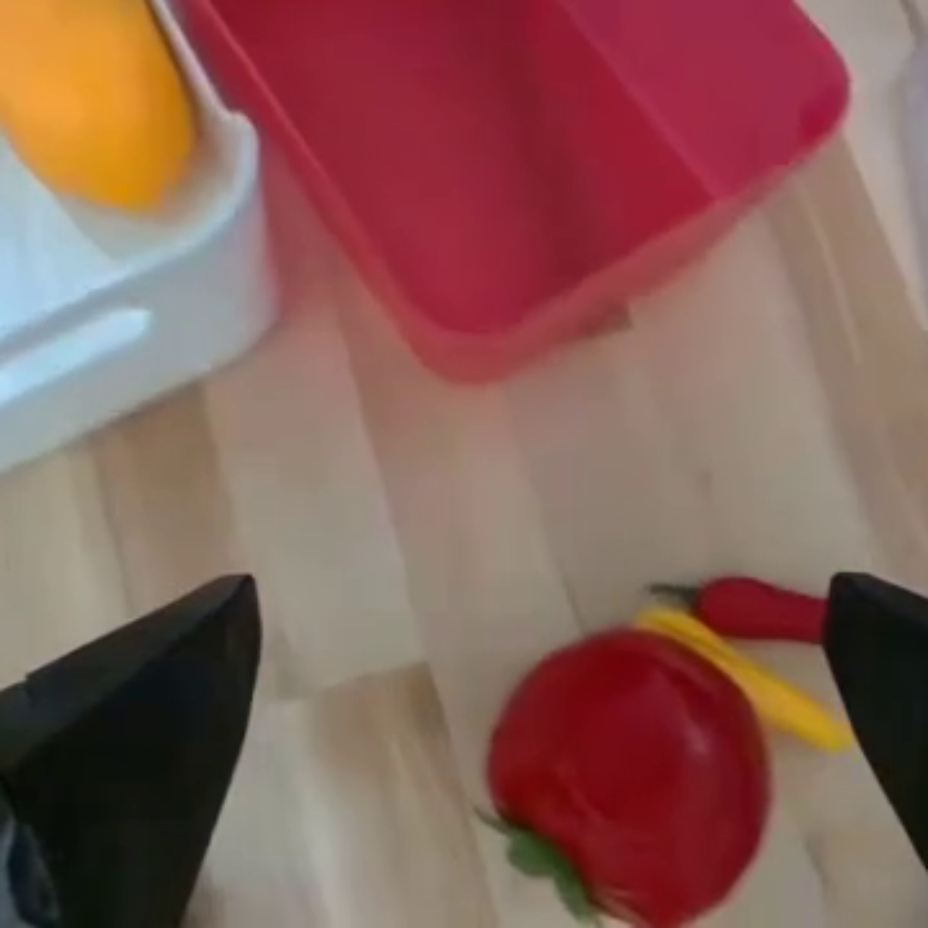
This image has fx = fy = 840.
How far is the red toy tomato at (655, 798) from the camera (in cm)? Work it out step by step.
Physical span ≈ 6.2 cm
Endpoints: (518, 686), (741, 869)
Span in pixels = sqrt((741 - 518)^2 + (869 - 686)^2) = 288 px
Depth = focal length * physical span / span in pixels = 840 * 6.2 / 288 = 18.1 cm
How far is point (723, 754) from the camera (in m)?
0.179
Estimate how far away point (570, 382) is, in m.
0.256
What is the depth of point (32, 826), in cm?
6.1
